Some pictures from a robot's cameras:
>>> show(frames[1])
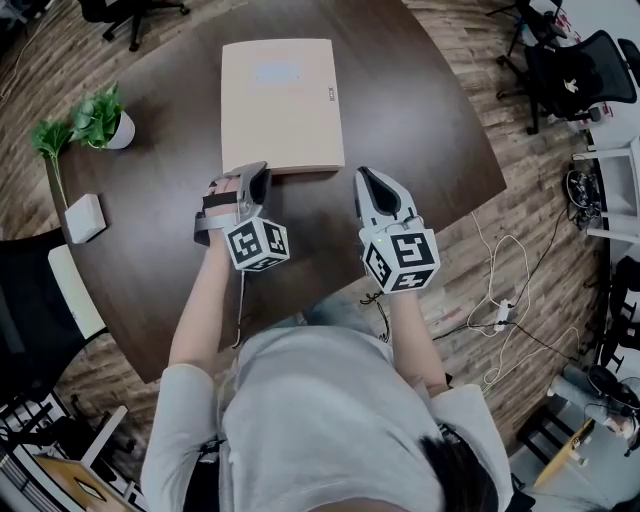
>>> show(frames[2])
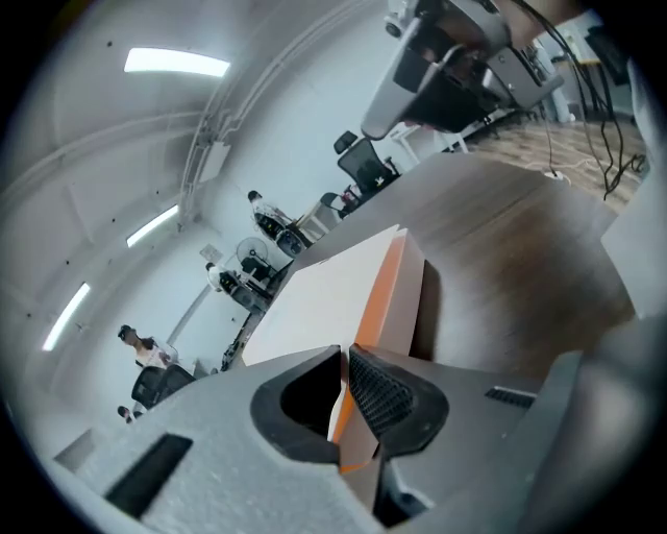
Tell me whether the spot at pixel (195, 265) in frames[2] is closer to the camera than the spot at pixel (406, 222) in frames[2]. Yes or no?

No

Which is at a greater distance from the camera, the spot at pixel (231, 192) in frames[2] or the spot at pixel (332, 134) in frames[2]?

The spot at pixel (231, 192) in frames[2]

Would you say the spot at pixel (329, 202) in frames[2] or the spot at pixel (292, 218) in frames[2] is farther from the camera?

The spot at pixel (292, 218) in frames[2]

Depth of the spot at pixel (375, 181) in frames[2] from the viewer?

Roughly 1.85 m

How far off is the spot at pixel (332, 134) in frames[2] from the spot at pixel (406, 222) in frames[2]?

Roughly 2.92 m

